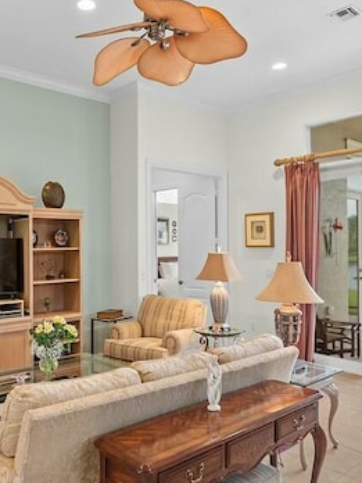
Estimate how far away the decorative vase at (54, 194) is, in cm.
507.0
